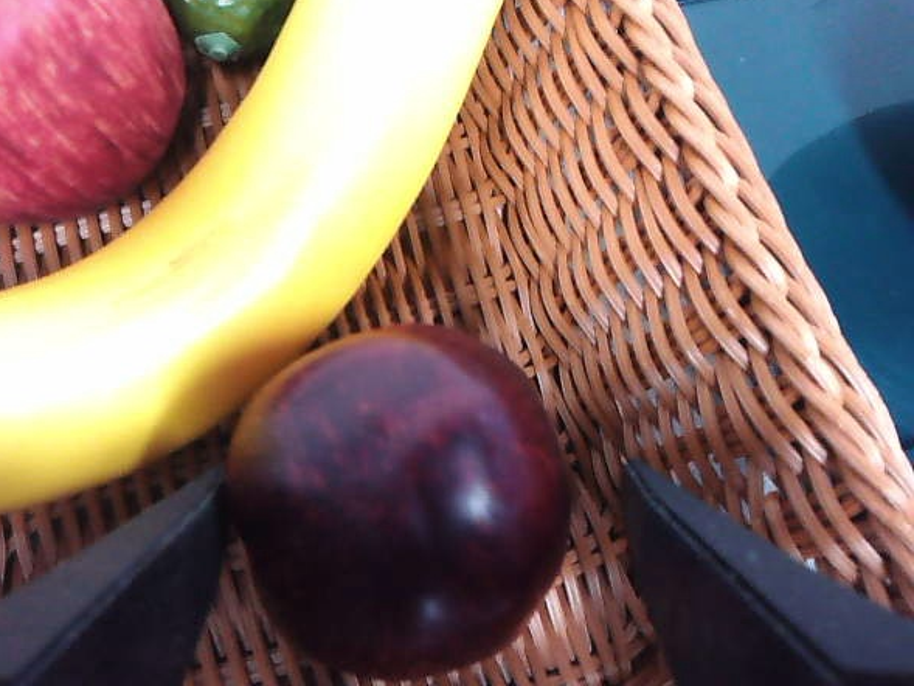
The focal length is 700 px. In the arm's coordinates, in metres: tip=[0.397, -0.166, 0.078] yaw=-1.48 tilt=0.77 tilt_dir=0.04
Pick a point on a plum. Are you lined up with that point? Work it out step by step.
Plum: at (399, 502)
Where the gripper would land if it went straight down: (434, 483)
Gap right in the image ≈ -0.007 m
Gap up in the image ≈ -0.007 m
Image right, in the arm's axes = (cos(yaw), sin(yaw)) = (cos(-1.48), sin(-1.48)) = (0.091, -0.996)
Image up, in the arm's axes = (-sin(yaw), cos(yaw)) = (0.996, 0.091)
Move = gap right * image right + gap up * image up = -0.007 * (0.091, -0.996) + (-0.007) * (0.996, 0.091) = (-0.008, 0.006) m
Goal = tip + move = (0.397, -0.166) + (-0.008, 0.006) = (0.389, -0.160) m
Length of the move = sqrt((-0.008)^2 + 0.006^2) = 0.010 m
Lined up (within 0.02 m)? 0.010 < 0.02, so yes
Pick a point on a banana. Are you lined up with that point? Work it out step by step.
Banana: at (218, 238)
Where the gripper would land if it went straight down: (434, 483)
Gap right in the image ≈ -0.040 m
Gap up in the image ≈ 0.044 m
Image right, in the arm's axes = (cos(yaw), sin(yaw)) = (cos(-1.48), sin(-1.48)) = (0.091, -0.996)
Image up, in the arm's axes = (-sin(yaw), cos(yaw)) = (0.996, 0.091)
Move = gap right * image right + gap up * image up = -0.040 * (0.091, -0.996) + 0.044 * (0.996, 0.091) = (0.040, 0.044) m
Goal = tip + move = (0.397, -0.166) + (0.040, 0.044) = (0.437, -0.122) m
Length of the move = sqrt(0.040^2 + 0.044^2) = 0.059 m
Lined up (within 0.02 m)? 0.059 >= 0.02, so no
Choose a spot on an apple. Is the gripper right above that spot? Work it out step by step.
Apple: at (47, 72)
Where the gripper would land if it went straight down: (434, 483)
Gap right in the image ≈ -0.069 m
Gap up in the image ≈ 0.068 m
Image right, in the arm's axes = (cos(yaw), sin(yaw)) = (cos(-1.48), sin(-1.48)) = (0.091, -0.996)
Image up, in the arm's axes = (-sin(yaw), cos(yaw)) = (0.996, 0.091)
Move = gap right * image right + gap up * image up = -0.069 * (0.091, -0.996) + 0.068 * (0.996, 0.091) = (0.061, 0.075) m
Goal = tip + move = (0.397, -0.166) + (0.061, 0.075) = (0.458, -0.091) m
Length of the move = sqrt(0.061^2 + 0.075^2) = 0.097 m
Lined up (within 0.02 m)? 0.097 >= 0.02, so no
